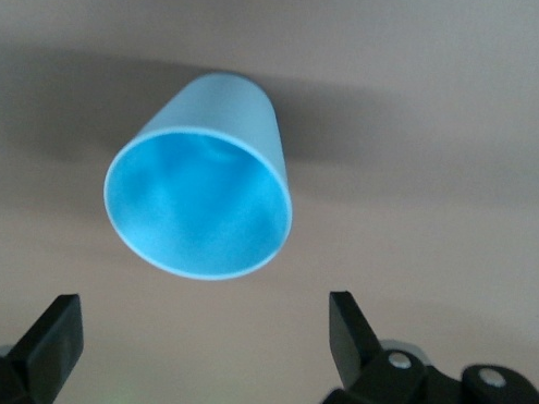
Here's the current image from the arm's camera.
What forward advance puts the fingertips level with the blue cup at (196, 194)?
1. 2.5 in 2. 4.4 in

1.

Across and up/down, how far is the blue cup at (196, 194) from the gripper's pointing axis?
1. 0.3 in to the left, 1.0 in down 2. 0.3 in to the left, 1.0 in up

2.

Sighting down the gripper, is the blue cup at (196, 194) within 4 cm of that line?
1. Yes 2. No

1.

